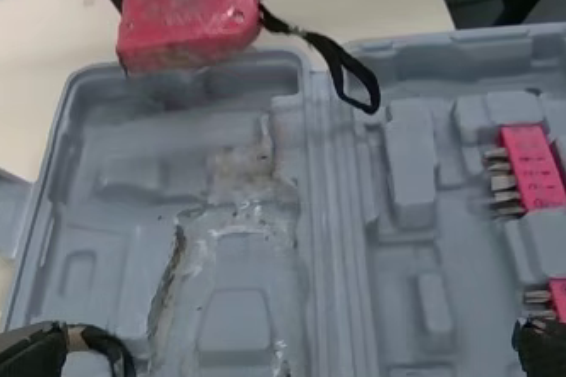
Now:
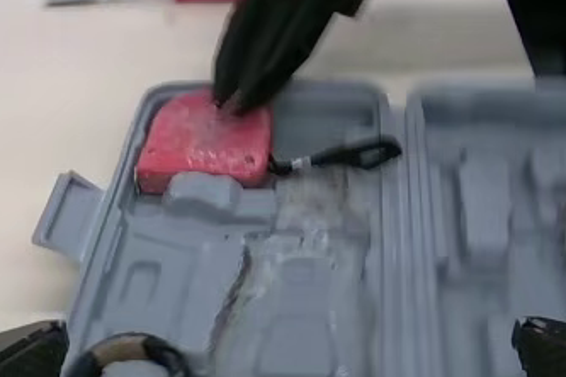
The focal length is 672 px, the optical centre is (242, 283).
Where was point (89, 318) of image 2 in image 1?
[26, 314]
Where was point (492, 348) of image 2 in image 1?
[423, 305]
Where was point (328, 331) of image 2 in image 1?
[264, 304]
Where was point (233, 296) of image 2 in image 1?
[169, 277]
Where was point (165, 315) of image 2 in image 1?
[104, 303]
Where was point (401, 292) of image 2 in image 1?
[333, 258]
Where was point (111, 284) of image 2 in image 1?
[45, 277]
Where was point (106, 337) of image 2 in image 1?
hidden
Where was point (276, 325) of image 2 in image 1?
[212, 302]
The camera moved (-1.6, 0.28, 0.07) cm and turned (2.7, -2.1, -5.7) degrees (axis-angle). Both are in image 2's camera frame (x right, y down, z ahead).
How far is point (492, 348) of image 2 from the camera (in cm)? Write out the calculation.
In image 1: (423, 305)
Lens distortion: small
Corrected for the turn = (423, 305) rotated by (-2.7, 2.1, 5.7) degrees = (446, 357)
Parallax in x = 446 − 492 = -46 px
Pixels from centre = 446 − 242 = 204 px
Depth = (focal length × move right − pixels from centre × move ahead) / parallax = (672 × (-1.6) − 204 × 0.07) / (-46) = (-1075.2 − 14.28) / (-46) = -1089.48 / (-46) = 23.7 cm
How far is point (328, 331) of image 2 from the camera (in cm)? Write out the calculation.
In image 1: (264, 304)
Lens distortion: small
Corrected for the turn = (264, 304) rotated by (-2.7, 2.1, 5.7) degrees = (285, 339)
Parallax in x = 285 − 328 = -43 px
Pixels from centre = 285 − 242 = 43 px
Depth = (focal length × move right − pixels from centre × move ahead) / parallax = (672 × (-1.6) − 43 × 0.07) / (-43) = (-1075.2 − 3.01) / (-43) = -1078.21 / (-43) = 25.1 cm
